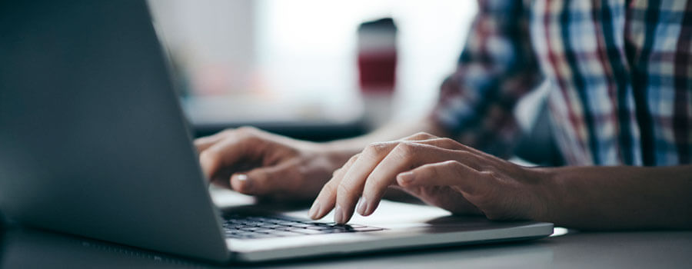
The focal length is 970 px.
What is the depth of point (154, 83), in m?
0.504
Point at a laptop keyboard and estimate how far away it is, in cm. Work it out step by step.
Position in the image: (284, 227)
Opposite edges: (224, 226), (382, 229)
Size in the image = sqrt((382 - 224)**2 + (229 - 226)**2) = 158 px
Real size ~ 10.5 cm
Depth = focal length * real size / size in the image = 970 * 10.5 / 158 = 64.5 cm
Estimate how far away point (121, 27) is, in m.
0.510
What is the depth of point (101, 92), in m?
0.531
